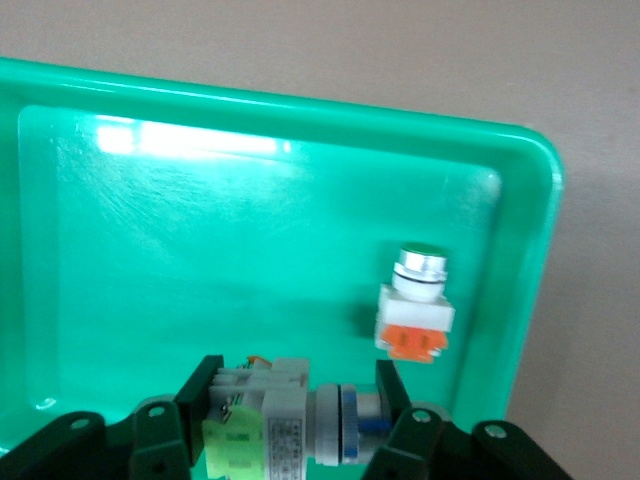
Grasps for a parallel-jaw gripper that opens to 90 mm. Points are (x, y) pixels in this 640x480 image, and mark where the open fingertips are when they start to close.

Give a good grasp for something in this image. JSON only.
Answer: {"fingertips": [[363, 285], [460, 304]]}

